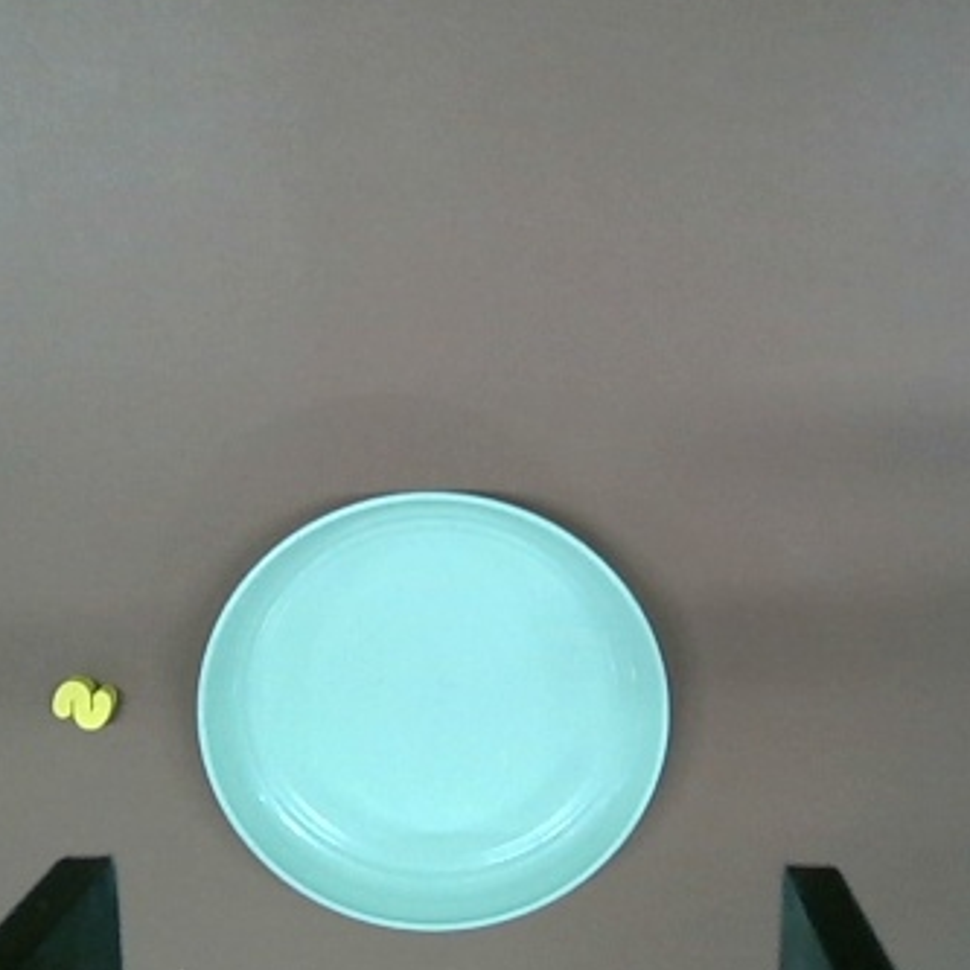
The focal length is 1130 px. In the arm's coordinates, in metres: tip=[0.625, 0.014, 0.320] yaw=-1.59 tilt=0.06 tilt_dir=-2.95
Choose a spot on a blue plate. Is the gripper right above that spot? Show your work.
Blue plate: at (432, 694)
Where the gripper would land: (491, 486)
Gap right in the picture ~ -0.027 m
Gap up in the picture ~ -0.092 m
Picture right, in the arm's axes = (cos(yaw), sin(yaw)) = (cos(-1.59), sin(-1.59)) = (-0.019, -1.000)
Picture up, in the arm's axes = (-sin(yaw), cos(yaw)) = (1.000, -0.019)
Move = gap right * picture right + gap up * picture up = -0.027 * (-0.019, -1.000) + (-0.092) * (1.000, -0.019) = (-0.091, 0.029) m
Goal = tip + move = (0.625, 0.014) + (-0.091, 0.029) = (0.534, 0.043) m
Distance to move = sqrt((-0.091)**2 + 0.029**2) = 0.096 m
Lined up (within 0.02 m)? 0.096 >= 0.02, so no
